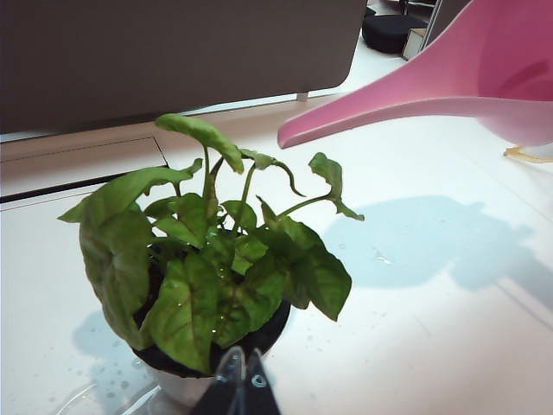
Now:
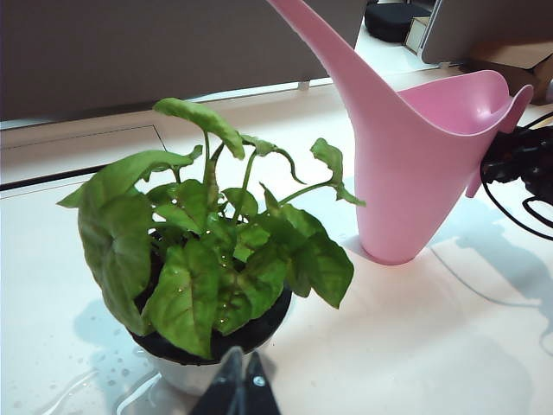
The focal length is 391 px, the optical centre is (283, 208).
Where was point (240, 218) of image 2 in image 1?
[240, 230]
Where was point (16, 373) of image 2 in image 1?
[16, 387]
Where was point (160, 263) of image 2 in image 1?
[160, 276]
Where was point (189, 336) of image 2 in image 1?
[189, 350]
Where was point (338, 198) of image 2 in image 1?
[337, 212]
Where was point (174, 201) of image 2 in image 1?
[174, 214]
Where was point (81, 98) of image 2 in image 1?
[82, 110]
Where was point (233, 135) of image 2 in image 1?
[232, 149]
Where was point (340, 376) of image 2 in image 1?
[340, 388]
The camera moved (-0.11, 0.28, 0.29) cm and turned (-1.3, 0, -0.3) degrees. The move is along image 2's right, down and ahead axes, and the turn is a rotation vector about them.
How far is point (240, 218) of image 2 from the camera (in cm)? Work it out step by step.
In image 1: (240, 230)
Lens distortion: small
Corrected for the turn = (240, 230) rotated by (1.3, 0, 0.3) degrees = (240, 221)
Parallax in y = 221 - 218 = 3 px, too small to triangulate
Estimated depth ≈ 30.4 cm
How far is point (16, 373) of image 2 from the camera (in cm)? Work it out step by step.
In image 1: (16, 387)
Lens distortion: small
Corrected for the turn = (16, 387) rotated by (1.3, 0, 0.3) degrees = (18, 375)
Parallax in x = 18 - 16 = 2 px, too small to triangulate
Estimated depth ≈ 35.9 cm
